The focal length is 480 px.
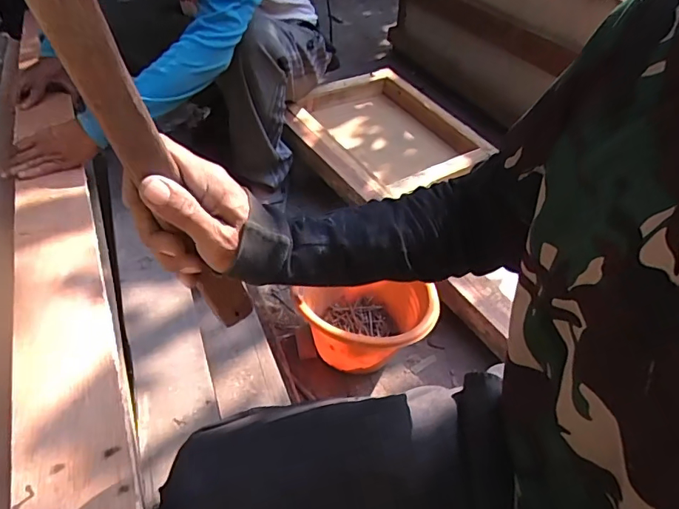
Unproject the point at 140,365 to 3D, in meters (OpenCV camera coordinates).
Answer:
(-0.278, 0.154, 0.676)

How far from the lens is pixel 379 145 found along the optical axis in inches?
51.20

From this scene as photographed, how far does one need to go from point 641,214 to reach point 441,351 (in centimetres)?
72.0

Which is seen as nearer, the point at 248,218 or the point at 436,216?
the point at 248,218

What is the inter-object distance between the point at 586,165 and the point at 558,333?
0.376 ft

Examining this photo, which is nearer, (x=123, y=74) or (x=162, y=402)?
(x=123, y=74)

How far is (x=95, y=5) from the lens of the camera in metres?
0.239

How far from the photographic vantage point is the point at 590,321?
0.294 m

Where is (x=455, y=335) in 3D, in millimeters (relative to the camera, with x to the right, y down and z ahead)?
(227, 159, 952)

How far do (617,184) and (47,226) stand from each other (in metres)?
0.707

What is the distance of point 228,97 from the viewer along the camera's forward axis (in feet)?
3.503

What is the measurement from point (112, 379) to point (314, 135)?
0.819m

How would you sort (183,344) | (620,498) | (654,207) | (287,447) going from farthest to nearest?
(183,344), (287,447), (620,498), (654,207)

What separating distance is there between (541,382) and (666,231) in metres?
0.173

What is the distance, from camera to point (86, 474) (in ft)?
1.455

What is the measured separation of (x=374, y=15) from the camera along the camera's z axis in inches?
91.08

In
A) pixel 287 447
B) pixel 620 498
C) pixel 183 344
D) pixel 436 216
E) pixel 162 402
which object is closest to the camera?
pixel 620 498

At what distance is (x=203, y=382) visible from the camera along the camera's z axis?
26.59 inches

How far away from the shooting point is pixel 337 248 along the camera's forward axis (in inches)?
15.13

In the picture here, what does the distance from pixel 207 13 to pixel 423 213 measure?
600 millimetres

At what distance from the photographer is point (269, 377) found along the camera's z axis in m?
0.746

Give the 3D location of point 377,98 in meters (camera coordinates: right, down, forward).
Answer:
(0.116, -0.475, 1.472)

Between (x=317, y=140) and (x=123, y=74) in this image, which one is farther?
(x=317, y=140)
